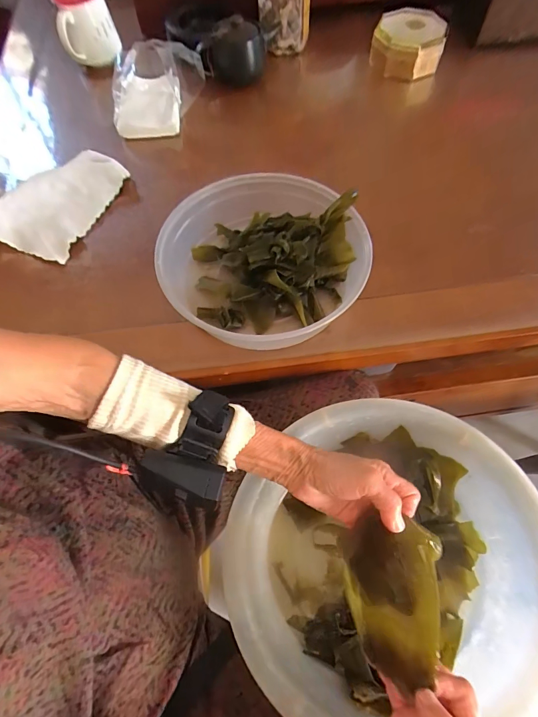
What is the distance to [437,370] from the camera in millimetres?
652

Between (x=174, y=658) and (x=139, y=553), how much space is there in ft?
0.356

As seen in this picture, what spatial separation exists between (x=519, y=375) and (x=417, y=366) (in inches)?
6.87

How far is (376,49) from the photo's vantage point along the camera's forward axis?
72.6cm

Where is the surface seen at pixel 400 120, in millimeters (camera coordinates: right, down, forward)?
(256, -453, 772)

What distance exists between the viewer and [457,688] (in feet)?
0.856

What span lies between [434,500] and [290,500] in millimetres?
175

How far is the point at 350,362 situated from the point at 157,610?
1.067 ft

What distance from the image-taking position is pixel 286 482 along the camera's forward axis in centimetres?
34.3

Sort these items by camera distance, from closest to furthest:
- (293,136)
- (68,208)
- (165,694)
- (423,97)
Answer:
(165,694), (68,208), (423,97), (293,136)

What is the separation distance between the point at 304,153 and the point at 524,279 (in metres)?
0.626

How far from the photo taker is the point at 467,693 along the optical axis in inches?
10.12

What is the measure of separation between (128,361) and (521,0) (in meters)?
0.931

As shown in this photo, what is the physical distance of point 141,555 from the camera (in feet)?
1.076

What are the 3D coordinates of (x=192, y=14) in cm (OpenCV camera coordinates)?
(-12.9, -58.0, 70.6)

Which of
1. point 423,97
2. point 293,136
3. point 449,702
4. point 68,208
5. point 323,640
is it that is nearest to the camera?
point 449,702

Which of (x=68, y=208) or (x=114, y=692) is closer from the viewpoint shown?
(x=114, y=692)

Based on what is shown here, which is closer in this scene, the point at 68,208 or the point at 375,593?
the point at 375,593

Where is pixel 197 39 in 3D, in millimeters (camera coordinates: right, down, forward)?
(-117, -524, 684)

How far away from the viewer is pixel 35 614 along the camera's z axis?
24.1cm

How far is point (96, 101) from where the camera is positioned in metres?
0.771

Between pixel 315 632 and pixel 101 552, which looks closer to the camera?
pixel 101 552

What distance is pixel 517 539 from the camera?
376mm
